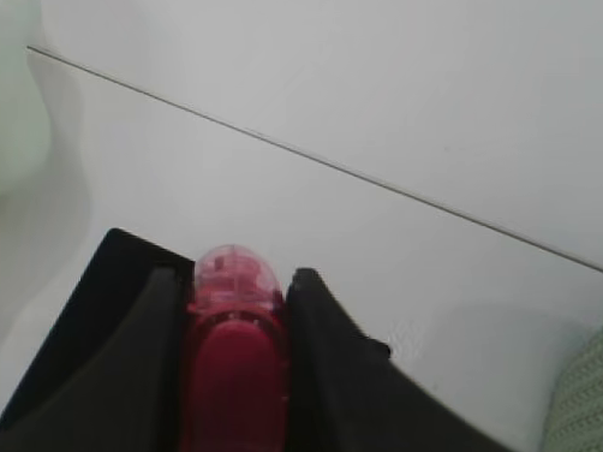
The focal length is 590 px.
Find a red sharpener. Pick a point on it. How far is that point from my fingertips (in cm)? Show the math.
Where the fingertips would meet: pixel (231, 286), depth: about 12.1 cm
Red sharpener: pixel (232, 379), depth: about 9.8 cm
Ahead = object depth - fingertip depth = 9.8 - 12.1 = -2.3 cm
Right of the fingertips: about 0.0 cm
Down from the fingertips: about 1.0 cm
Total distance = sqrt(ahead^2 + right^2 + down^2) = sqrt((-2.3)^2 + 0.0^2 + 1.0^2) = 2.5 cm
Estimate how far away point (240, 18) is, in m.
0.323
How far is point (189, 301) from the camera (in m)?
0.105
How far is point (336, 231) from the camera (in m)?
0.267
